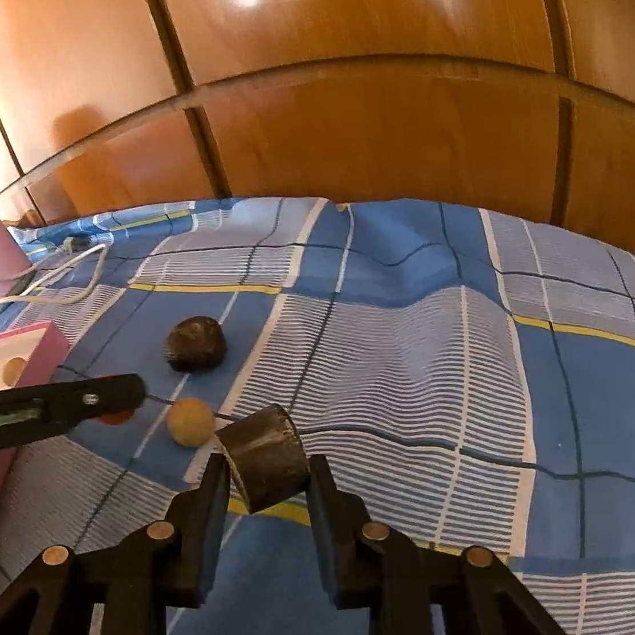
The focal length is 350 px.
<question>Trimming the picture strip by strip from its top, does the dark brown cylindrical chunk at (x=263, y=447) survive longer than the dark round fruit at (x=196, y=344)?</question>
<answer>yes</answer>
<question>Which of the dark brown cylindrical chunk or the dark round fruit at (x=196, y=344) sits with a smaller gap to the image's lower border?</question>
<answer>the dark brown cylindrical chunk</answer>
